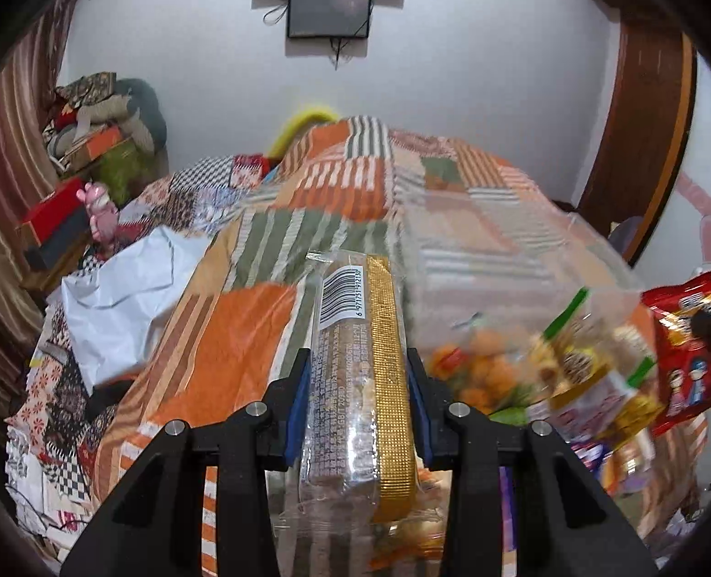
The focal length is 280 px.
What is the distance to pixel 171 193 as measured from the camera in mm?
768

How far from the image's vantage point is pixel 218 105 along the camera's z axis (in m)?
1.125

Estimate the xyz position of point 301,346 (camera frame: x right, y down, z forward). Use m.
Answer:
(-0.043, 0.046, 0.217)

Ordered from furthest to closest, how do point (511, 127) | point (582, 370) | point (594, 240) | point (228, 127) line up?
point (511, 127) → point (228, 127) → point (594, 240) → point (582, 370)

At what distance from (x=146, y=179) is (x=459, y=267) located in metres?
1.591

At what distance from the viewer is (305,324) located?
235 mm

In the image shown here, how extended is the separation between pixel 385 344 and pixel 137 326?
1.633ft

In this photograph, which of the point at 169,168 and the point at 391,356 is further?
the point at 169,168

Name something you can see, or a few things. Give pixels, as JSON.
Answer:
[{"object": "clear-and-gold biscuit packet", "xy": [355, 356]}, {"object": "wooden door", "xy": [647, 118]}, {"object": "pink toy", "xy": [101, 214]}]

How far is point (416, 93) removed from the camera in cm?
123.8

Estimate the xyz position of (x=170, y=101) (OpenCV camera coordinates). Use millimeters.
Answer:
(-1019, -1020, 1022)

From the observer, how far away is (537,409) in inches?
4.75

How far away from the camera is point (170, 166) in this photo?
1.297m

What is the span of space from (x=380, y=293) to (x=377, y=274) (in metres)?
0.012

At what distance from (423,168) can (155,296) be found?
2.073 ft

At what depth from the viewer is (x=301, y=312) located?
0.243 meters

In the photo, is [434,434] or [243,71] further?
[243,71]

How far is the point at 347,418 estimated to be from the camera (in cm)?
7.9
